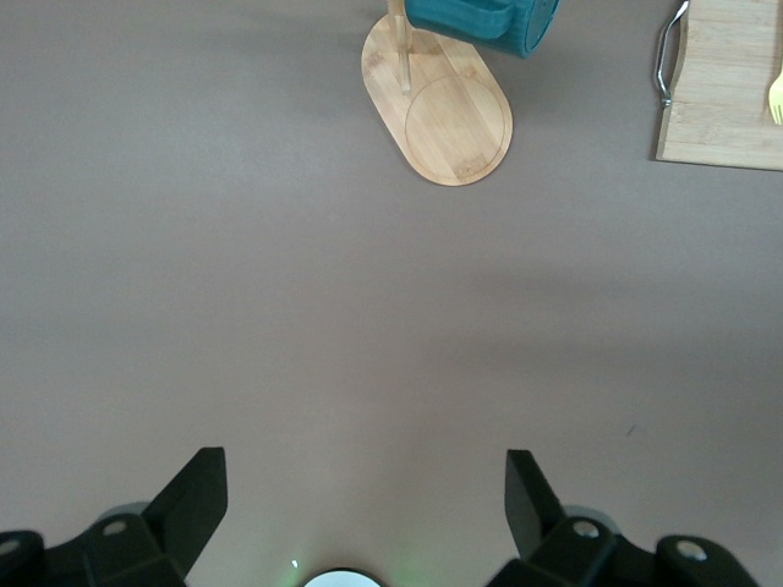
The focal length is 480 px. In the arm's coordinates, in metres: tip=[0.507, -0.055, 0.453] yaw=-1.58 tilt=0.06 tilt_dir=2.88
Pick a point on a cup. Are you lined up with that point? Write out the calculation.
Cup: pixel (482, 25)
Going straight down, the gripper lands at: (393, 293)
Offset right in the image ≈ 0.069 m
Offset up in the image ≈ 0.219 m
Image right, in the arm's axes = (cos(yaw), sin(yaw)) = (cos(-1.58), sin(-1.58)) = (-0.009, -1.000)
Image up, in the arm's axes = (-sin(yaw), cos(yaw)) = (1.000, -0.009)
Move = offset right × image right + offset up × image up = 0.069 × (-0.009, -1.000) + 0.219 × (1.000, -0.009) = (0.218, -0.071) m
New position = tip + move = (0.507, -0.055) + (0.218, -0.071) = (0.725, -0.126) m
Length of the move = √(0.218² + (-0.071)²) = 0.229 m
Lined up (within 0.02 m)? 0.229 ≥ 0.02, so no
